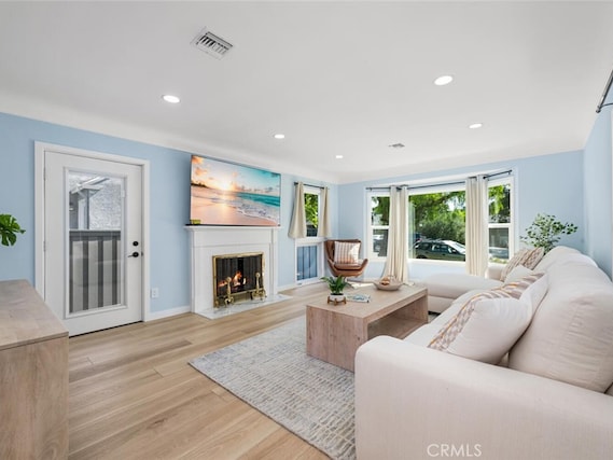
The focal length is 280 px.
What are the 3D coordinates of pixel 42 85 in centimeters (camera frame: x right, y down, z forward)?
(-217, -119, 234)

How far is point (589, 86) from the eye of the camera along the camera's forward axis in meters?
2.29

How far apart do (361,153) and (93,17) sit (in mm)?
3487

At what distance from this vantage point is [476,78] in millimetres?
2157

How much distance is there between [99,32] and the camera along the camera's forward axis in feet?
5.63

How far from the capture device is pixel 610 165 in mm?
2163

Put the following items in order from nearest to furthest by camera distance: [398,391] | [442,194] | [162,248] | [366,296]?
[398,391] < [366,296] < [162,248] < [442,194]

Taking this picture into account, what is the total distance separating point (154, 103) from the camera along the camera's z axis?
266cm

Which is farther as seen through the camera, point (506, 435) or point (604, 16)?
point (604, 16)

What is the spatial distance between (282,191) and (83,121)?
2912 millimetres

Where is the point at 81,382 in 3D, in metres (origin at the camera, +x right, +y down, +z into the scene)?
(-1.62, 1.11, 2.05)

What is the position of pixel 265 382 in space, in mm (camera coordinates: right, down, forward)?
(-292, 1102, 2022)

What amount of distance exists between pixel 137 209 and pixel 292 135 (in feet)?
6.82

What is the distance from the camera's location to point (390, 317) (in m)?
3.16

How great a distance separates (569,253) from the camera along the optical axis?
7.43ft

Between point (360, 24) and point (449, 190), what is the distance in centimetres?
416

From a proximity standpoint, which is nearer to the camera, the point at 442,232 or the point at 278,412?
the point at 278,412

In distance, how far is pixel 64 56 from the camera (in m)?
1.95

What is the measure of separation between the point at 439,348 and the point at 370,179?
4946mm

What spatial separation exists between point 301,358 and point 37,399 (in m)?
1.71

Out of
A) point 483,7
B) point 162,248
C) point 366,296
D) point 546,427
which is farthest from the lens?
point 162,248

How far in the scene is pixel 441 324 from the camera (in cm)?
195

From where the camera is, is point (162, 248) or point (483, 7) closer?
point (483, 7)
